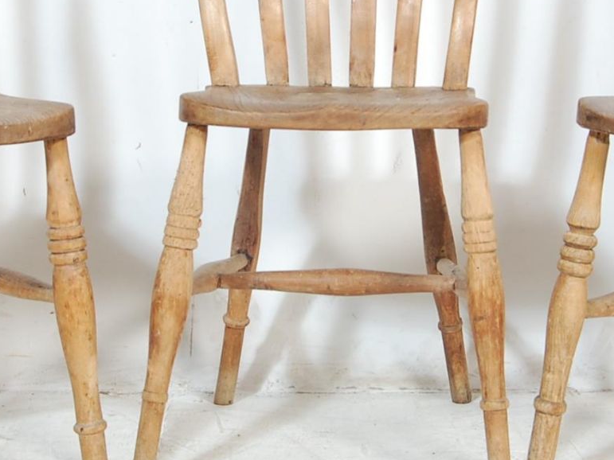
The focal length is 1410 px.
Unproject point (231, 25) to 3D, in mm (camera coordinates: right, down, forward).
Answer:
(-134, -361, 2476)

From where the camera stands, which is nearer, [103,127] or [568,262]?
[568,262]

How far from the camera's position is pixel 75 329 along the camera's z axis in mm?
1938

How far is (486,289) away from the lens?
6.46 ft

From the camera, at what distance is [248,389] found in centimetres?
255

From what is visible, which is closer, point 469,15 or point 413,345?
point 469,15

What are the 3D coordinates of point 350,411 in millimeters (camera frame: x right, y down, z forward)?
(75, 310, 2436)

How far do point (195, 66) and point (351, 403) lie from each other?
0.66 meters

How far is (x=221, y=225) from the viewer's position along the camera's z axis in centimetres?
256

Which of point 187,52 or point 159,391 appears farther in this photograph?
point 187,52

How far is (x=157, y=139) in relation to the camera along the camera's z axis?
253 centimetres

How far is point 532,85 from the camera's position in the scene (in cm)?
253

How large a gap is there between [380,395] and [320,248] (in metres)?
0.28

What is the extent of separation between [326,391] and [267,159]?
43 cm

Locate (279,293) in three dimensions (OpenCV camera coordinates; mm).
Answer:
(-50, 115, 2594)

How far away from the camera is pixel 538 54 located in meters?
2.52

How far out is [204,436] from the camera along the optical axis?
2282mm

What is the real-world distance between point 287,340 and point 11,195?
1.85 feet

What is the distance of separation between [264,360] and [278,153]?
0.38 meters

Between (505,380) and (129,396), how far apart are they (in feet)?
2.29

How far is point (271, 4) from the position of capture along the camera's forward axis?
216 centimetres
